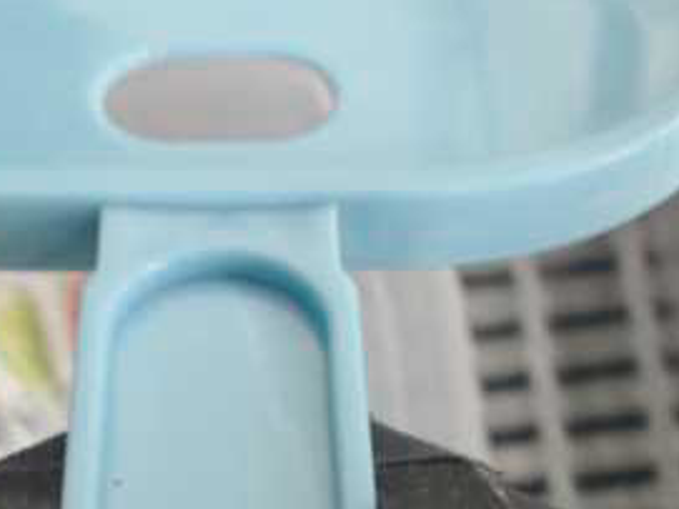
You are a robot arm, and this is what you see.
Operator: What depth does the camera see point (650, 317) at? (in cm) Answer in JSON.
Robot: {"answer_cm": 43.0}
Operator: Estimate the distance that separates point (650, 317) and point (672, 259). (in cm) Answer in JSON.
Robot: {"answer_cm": 1.7}
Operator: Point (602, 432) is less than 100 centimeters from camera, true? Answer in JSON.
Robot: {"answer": true}
